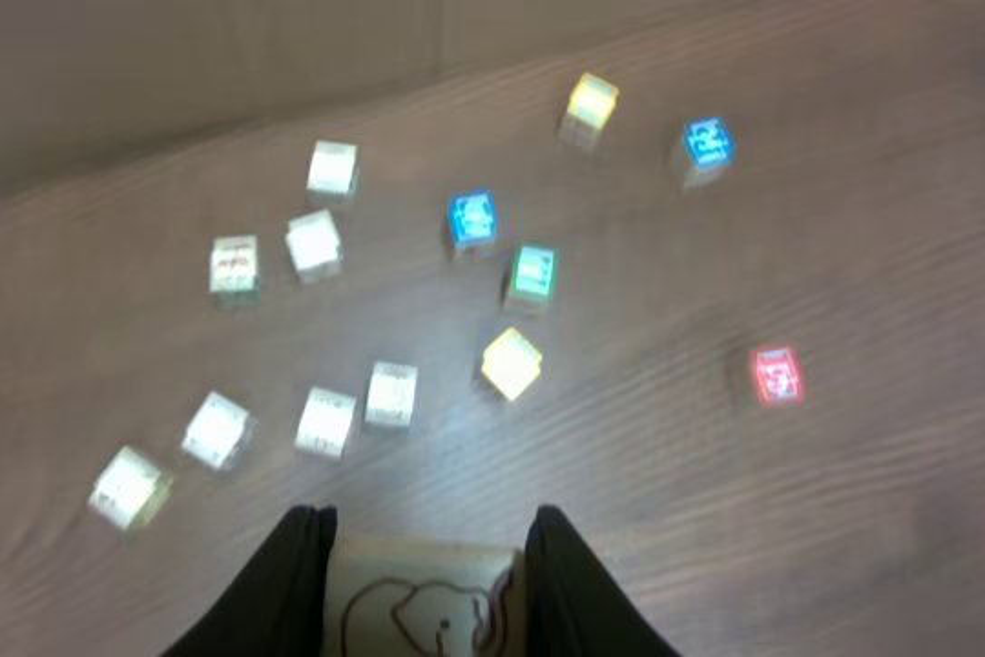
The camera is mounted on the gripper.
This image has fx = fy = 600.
**To put the red-topped cube located at <777, 373> where the pale wooden cube located at <217, 435> is, should it go right or left in the photo?**
left

**Does the pale wooden cube located at <217, 435> have a width smaller than 6 centimetres? (Y/N)**
Y

**Is the red-topped cube located at <777, 373> over 6 centimetres wide? (Y/N)**
N

